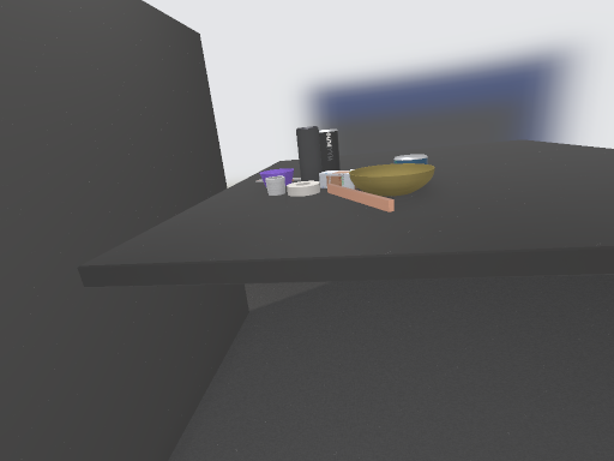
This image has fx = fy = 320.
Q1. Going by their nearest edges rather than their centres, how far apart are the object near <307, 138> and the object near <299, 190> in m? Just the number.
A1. 0.041

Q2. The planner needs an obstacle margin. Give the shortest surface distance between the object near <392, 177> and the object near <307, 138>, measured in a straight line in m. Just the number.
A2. 0.124

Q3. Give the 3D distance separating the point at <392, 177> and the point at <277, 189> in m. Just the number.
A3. 0.257

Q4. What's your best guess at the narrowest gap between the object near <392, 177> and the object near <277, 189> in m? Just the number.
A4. 0.148

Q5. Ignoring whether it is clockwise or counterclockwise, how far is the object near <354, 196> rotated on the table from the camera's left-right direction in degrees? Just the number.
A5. 67

